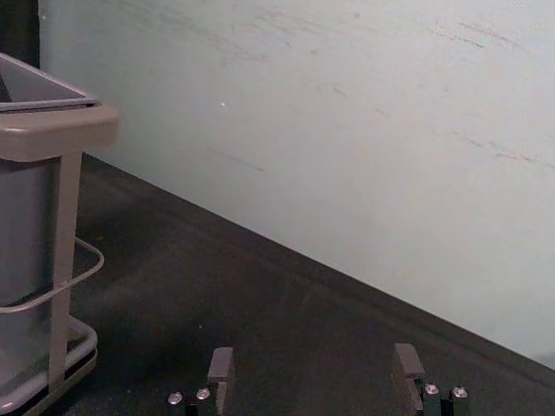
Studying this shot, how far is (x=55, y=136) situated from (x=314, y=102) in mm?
576

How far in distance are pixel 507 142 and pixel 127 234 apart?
1.838 feet

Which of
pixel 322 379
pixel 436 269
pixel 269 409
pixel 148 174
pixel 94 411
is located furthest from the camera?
pixel 148 174

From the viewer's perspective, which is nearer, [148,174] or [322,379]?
[322,379]

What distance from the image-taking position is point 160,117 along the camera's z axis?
791mm

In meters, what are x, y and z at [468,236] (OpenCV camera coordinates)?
(0.331, 0.049, 0.675)

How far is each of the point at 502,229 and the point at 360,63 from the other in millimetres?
362

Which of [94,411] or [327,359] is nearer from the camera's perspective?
[94,411]

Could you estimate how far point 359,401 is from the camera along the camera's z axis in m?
0.290

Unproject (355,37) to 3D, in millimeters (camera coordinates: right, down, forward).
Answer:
(123, -269, 624)

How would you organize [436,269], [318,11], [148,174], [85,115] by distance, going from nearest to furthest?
[85,115], [318,11], [436,269], [148,174]

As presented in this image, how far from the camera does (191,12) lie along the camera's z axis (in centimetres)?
69.7

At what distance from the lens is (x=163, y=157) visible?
0.821 metres

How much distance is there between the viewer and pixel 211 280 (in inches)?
14.06

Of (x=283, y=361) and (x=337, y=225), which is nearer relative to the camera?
(x=283, y=361)

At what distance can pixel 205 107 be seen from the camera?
751 millimetres

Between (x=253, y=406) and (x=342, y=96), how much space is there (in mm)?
526

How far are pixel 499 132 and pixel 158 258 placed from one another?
1.754ft

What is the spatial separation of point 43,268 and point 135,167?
0.707 metres

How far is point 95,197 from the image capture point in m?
0.421

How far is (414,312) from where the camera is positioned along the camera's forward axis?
1.296ft

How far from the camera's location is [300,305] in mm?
362

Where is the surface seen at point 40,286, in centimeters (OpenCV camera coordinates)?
(-11.1, 3.7, 18.7)
